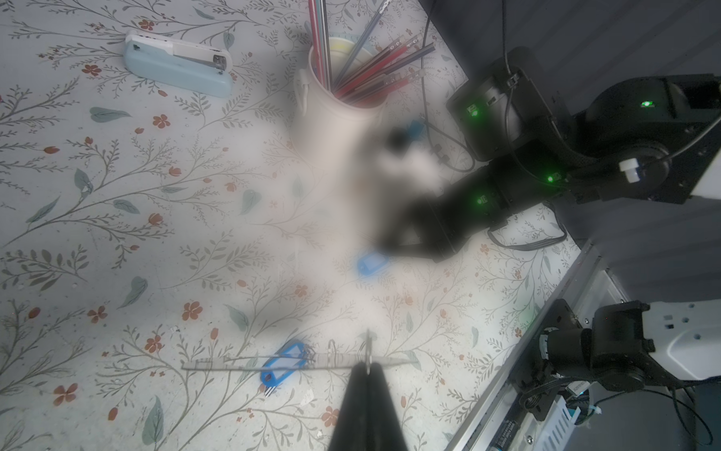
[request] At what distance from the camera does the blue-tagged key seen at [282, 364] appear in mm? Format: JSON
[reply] {"answer_mm": 275}
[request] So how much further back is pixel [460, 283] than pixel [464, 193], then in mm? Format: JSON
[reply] {"answer_mm": 135}
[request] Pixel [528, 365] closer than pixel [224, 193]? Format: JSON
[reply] {"answer": false}
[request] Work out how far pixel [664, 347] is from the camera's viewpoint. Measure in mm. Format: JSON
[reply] {"answer_mm": 287}
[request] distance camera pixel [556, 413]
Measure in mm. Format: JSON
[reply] {"answer_mm": 396}
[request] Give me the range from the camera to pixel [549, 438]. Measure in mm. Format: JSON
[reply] {"answer_mm": 375}
